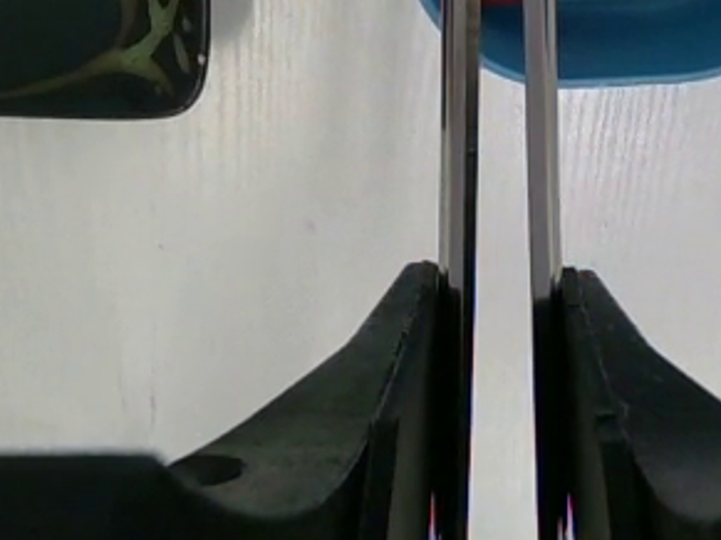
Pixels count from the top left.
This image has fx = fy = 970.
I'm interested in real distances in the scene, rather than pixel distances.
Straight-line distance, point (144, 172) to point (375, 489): 9.7 inches.
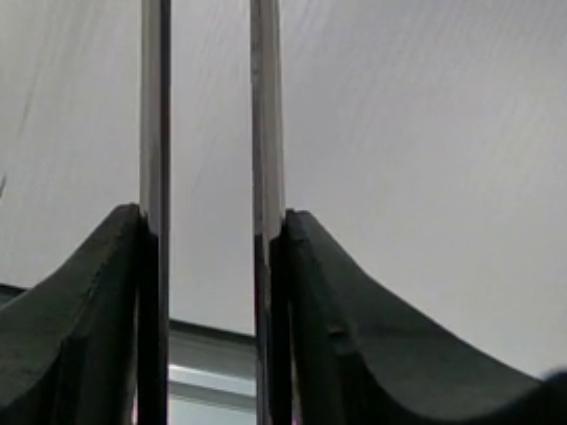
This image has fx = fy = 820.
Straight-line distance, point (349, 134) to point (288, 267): 7.2 inches.
